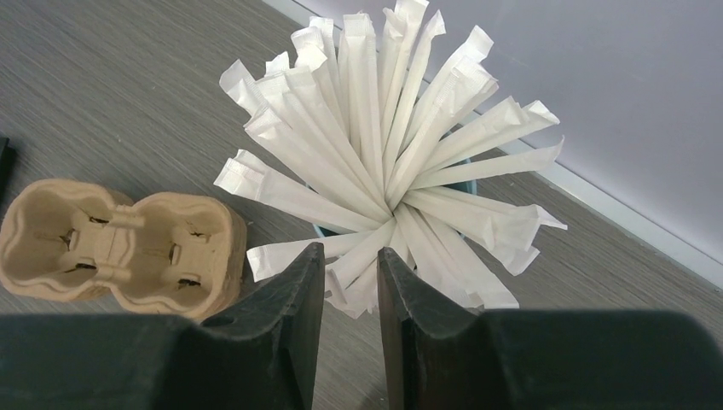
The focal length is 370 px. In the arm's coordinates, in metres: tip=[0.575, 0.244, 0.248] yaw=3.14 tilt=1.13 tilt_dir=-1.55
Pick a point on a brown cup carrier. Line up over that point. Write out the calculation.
Brown cup carrier: at (157, 249)
Going straight down, the gripper lands at: (353, 263)
Error right in the picture ≈ -0.186 m
Error up in the picture ≈ 0.029 m
Picture right, in the arm's axes = (cos(yaw), sin(yaw)) = (cos(3.14), sin(3.14)) = (-1.000, 0.002)
Picture up, in the arm's axes = (-sin(yaw), cos(yaw)) = (-0.002, -1.000)
Move = error right × picture right + error up × picture up = -0.186 × (-1.000, 0.002) + 0.029 × (-0.002, -1.000) = (0.186, -0.029) m
Target = tip + move = (0.575, 0.244) + (0.186, -0.029) = (0.761, 0.215) m
Distance to move = √(0.186² + (-0.029)²) = 0.188 m
Already lined up (within 0.02 m)? 0.188 ≥ 0.02, so no
